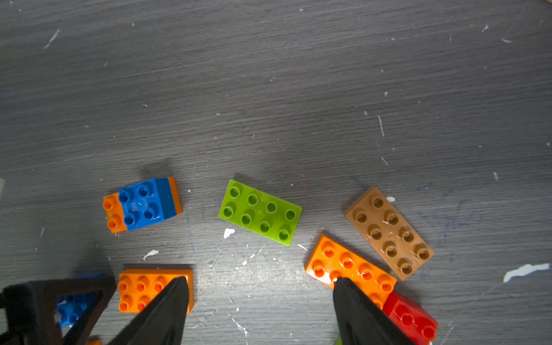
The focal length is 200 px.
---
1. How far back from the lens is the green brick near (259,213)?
It's 0.163 m away.
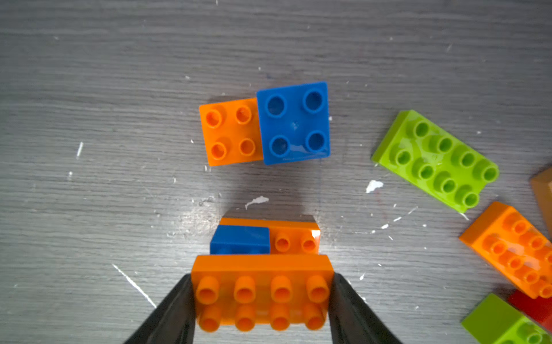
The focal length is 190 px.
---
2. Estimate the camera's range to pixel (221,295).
Depth: 0.083 m.
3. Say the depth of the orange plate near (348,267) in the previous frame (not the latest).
I'd say 0.158 m.
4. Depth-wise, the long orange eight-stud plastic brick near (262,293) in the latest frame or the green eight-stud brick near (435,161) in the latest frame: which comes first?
The long orange eight-stud plastic brick is closest.
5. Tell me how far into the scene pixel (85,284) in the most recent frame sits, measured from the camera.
Roughly 0.136 m from the viewpoint.
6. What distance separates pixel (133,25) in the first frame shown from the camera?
That's 0.177 m.
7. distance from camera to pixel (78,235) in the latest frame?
Looks like 0.128 m.
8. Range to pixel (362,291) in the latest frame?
0.136 m.
